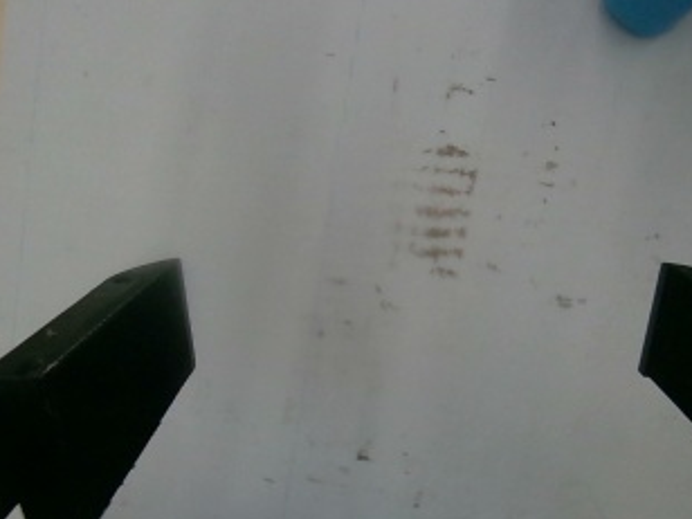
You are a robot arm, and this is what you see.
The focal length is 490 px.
spatial distance the surface at x=288, y=322 to the surface at x=583, y=162	19 centimeters
the surface at x=288, y=322 camera distance	28 centimeters
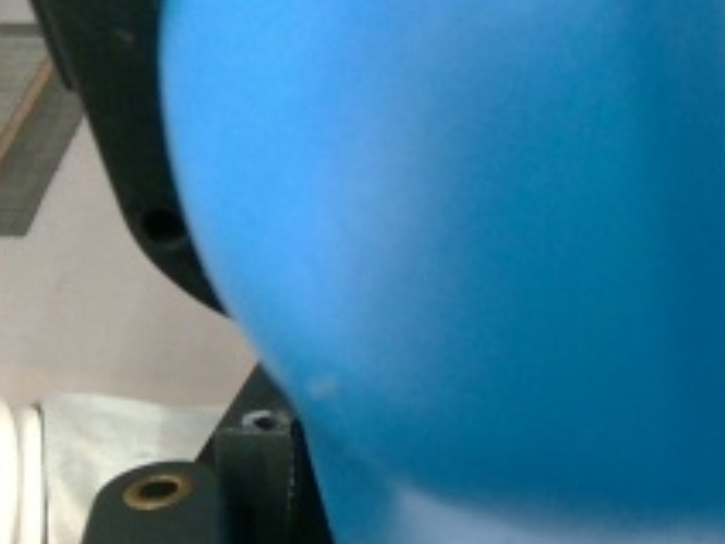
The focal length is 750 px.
spatial distance the surface at x=223, y=244 to the surface at x=15, y=135	158 centimeters
the surface at x=364, y=73 camera distance	4 centimeters
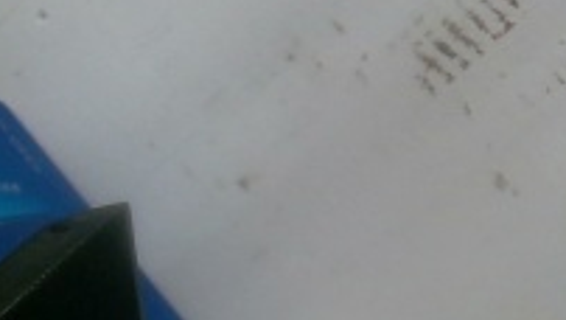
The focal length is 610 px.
spatial distance the surface at x=505, y=85 to the surface at x=376, y=119	7 centimeters
the surface at x=253, y=231 camera distance	35 centimeters
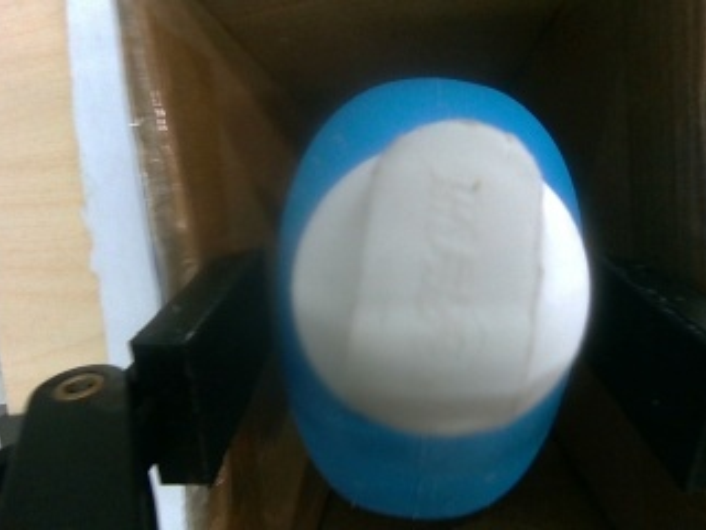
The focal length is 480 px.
spatial distance the surface at x=662, y=173 to the surface at x=232, y=58	10 centimeters
the surface at x=60, y=149 camera distance	28 centimeters
